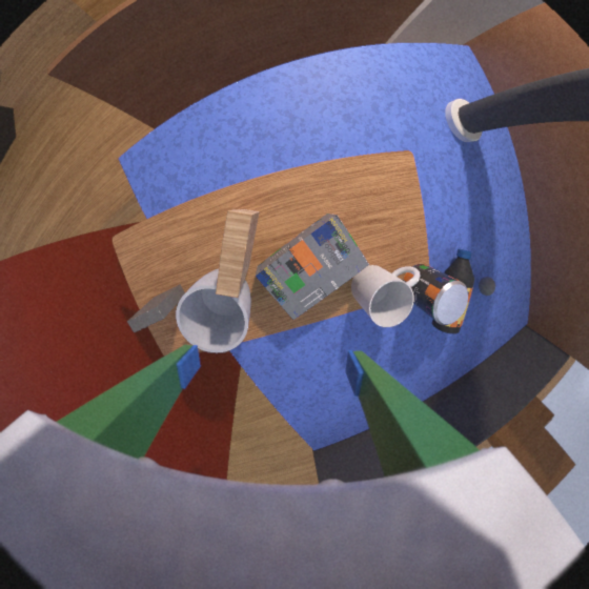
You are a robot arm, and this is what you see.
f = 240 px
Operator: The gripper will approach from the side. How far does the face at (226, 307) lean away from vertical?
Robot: 90 degrees
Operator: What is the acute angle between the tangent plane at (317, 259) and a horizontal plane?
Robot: 0 degrees
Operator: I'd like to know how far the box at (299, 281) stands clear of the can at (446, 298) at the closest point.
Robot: 10.1cm
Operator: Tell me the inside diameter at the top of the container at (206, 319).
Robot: 8.8cm
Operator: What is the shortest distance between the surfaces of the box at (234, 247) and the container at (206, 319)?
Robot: 0.8cm
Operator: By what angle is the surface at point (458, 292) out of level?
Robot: 0 degrees
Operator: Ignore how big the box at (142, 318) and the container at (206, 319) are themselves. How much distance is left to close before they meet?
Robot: 2.1cm
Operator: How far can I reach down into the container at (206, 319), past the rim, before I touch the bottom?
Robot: 9.7cm
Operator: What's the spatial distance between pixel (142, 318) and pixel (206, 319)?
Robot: 10.6cm
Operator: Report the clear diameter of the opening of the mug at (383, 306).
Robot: 7.1cm
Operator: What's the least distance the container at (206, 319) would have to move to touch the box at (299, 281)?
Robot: 2.5cm
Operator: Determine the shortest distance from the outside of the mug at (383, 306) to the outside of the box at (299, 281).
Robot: 2.3cm
